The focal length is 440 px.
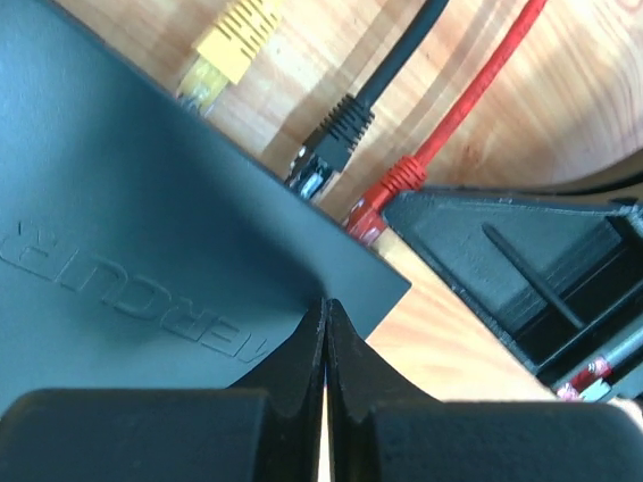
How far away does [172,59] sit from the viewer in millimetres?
123

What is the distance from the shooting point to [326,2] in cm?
13.3

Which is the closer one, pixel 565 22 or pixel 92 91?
pixel 92 91

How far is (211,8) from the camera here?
12.1cm

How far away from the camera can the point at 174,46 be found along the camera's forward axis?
12.2 cm

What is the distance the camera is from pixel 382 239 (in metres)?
0.181

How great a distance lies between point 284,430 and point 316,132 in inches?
4.22

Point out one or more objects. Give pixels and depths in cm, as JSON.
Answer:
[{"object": "switch", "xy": [105, 232], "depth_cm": 11.2}, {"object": "yellow plug", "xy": [228, 44], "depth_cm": 12.3}]

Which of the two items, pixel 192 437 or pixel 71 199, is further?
pixel 71 199

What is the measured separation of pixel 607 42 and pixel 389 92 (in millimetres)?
107

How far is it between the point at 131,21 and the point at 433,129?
0.351ft

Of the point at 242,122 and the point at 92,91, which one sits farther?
the point at 242,122

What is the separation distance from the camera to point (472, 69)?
0.164 meters

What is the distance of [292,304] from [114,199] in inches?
2.48

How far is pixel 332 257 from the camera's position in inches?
5.62

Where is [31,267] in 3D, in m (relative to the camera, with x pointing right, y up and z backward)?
(-0.071, -0.007, -0.108)

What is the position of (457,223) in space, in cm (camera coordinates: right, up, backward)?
(4.6, 0.6, -15.0)

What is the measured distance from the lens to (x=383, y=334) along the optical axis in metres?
0.206
